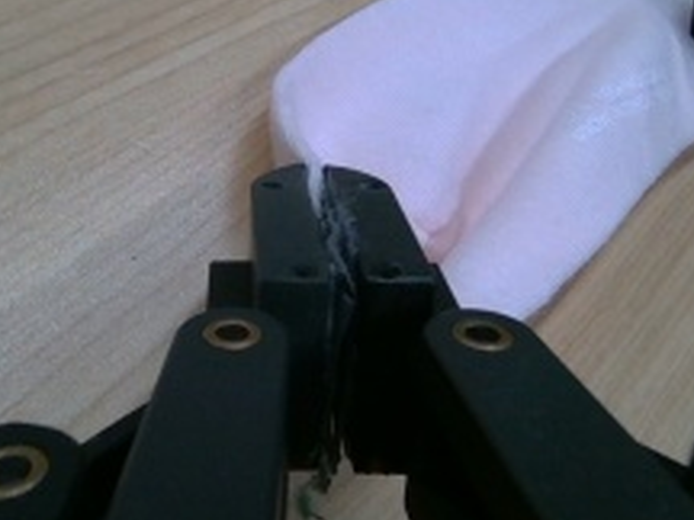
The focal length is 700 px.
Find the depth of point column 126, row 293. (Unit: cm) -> Approx. 10.2 cm
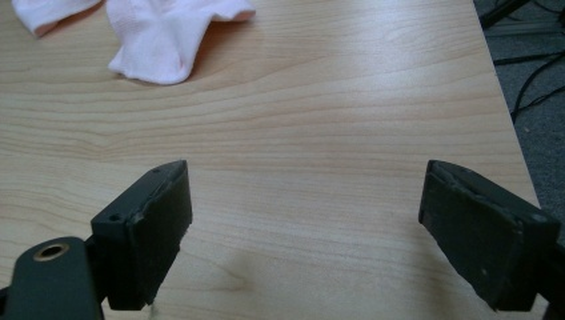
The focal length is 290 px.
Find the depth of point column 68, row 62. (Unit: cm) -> Approx. 23.6 cm
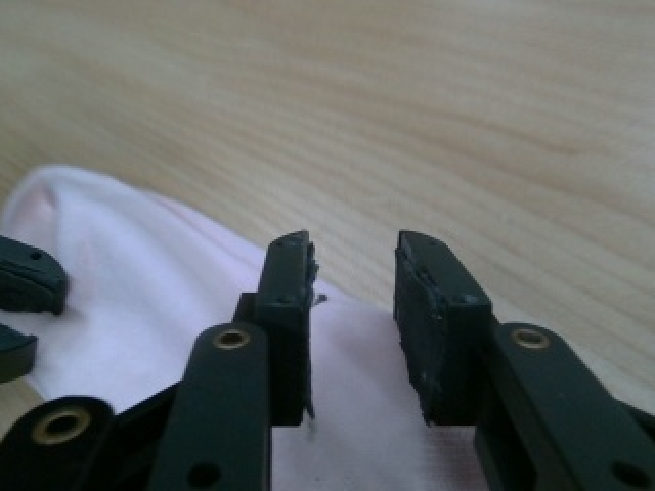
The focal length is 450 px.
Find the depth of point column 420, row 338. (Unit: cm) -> Approx. 8.4 cm
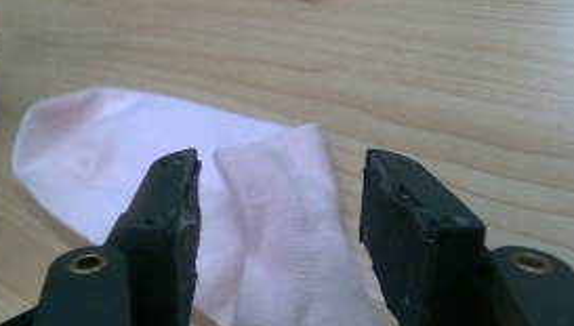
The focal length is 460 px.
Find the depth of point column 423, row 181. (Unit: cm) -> Approx. 8.6 cm
